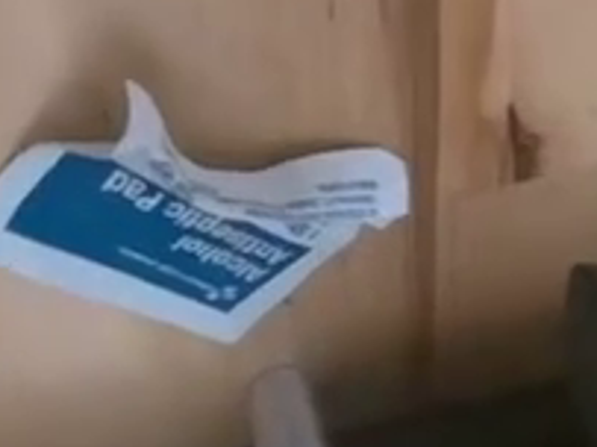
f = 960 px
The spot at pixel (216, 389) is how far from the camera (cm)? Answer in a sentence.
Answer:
The spot at pixel (216, 389) has a depth from the camera of 17.0 cm.
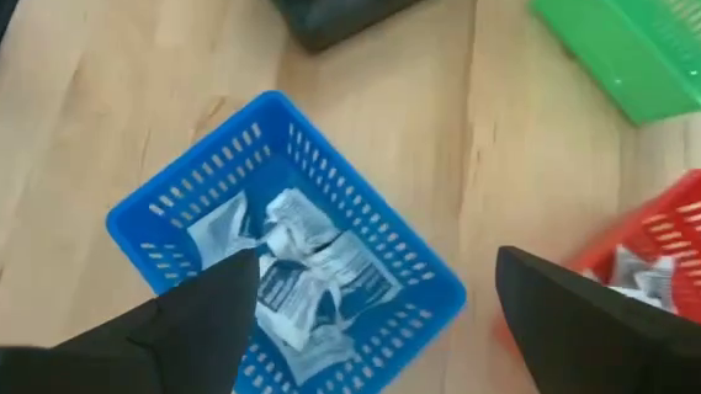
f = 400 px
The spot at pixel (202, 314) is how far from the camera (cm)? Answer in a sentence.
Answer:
The spot at pixel (202, 314) has a depth from the camera of 7.1 cm.
